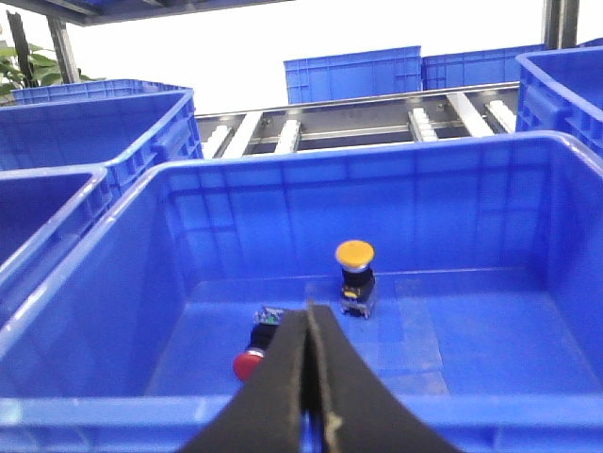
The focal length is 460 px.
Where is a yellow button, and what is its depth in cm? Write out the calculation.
Pixel: (354, 254)
Edges: (335, 253), (374, 253)
Size in the image = 374 − 335 = 39 px
True size ≈ 3.9 cm
Depth = focal length × true size ÷ size in the image = 460 × 3.9 ÷ 39 = 46.0 cm
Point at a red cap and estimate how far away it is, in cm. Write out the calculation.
Pixel: (246, 362)
Edges: (236, 374), (255, 350)
Size in the image = √((255 − 236)² + (374 − 350)²) = 31 px
True size ≈ 2.9 cm
Depth = focal length × true size ÷ size in the image = 460 × 2.9 ÷ 31 = 43.0 cm
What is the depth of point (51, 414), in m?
0.23
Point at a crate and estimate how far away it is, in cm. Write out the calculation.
Pixel: (390, 71)
Edges: (287, 83), (420, 68)
Size in the image = √((420 − 287)² + (83 − 68)²) = 134 px
True size ≈ 41.9 cm
Depth = focal length × true size ÷ size in the image = 460 × 41.9 ÷ 134 = 143.8 cm
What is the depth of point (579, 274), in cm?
42.1
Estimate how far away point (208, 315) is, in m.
0.53
